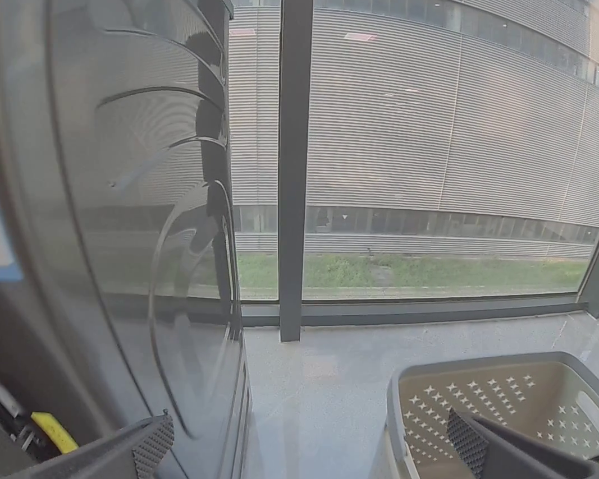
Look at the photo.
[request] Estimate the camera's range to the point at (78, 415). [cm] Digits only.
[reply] 12.0
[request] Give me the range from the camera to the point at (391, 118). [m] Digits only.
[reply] 0.813
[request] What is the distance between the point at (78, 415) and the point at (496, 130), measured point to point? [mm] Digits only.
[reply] 1142
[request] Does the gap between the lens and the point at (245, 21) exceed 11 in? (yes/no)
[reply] yes
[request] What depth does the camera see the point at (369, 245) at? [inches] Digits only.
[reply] 38.1
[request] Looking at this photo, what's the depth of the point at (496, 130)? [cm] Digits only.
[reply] 82.7
